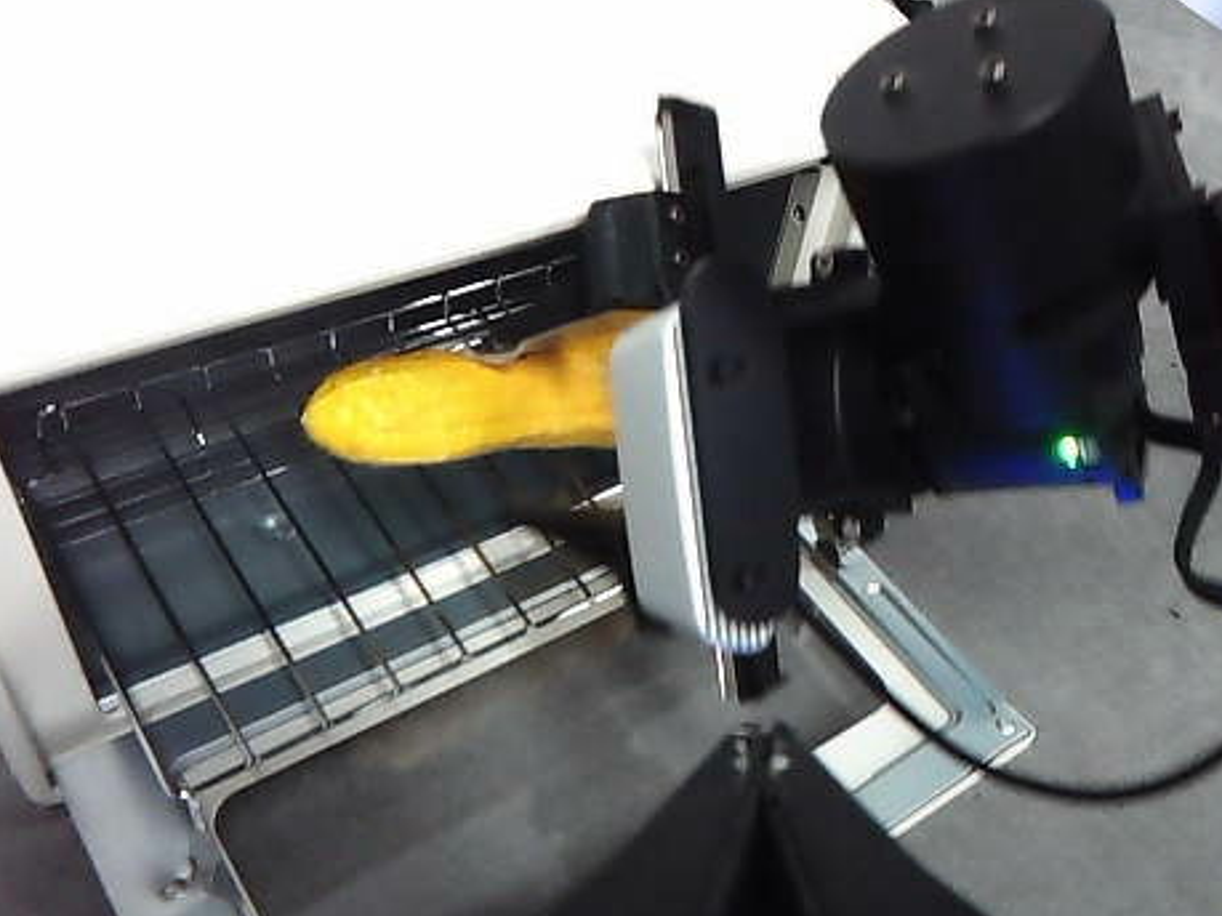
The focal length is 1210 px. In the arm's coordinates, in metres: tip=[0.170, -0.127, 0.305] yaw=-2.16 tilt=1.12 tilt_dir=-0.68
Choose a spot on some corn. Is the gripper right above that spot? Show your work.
Corn: at (461, 395)
Going straight down, the gripper lands: below the image
Offset right in the image ~ -0.061 m
Offset up in the image ~ 0.183 m
Image right, in the arm's axes = (cos(yaw), sin(yaw)) = (cos(-2.16), sin(-2.16)) = (-0.556, -0.831)
Image up, in the arm's axes = (-sin(yaw), cos(yaw)) = (0.831, -0.556)
Move = offset right * image right + offset up * image up = -0.061 * (-0.556, -0.831) + 0.183 * (0.831, -0.556) = (0.186, -0.051) m
Target = tip + move = (0.170, -0.127) + (0.186, -0.051) = (0.356, -0.178) m
Distance to move = sqrt(0.186**2 + (-0.051)**2) = 0.193 m
Lined up (within 0.02 m)? 0.193 >= 0.02, so no
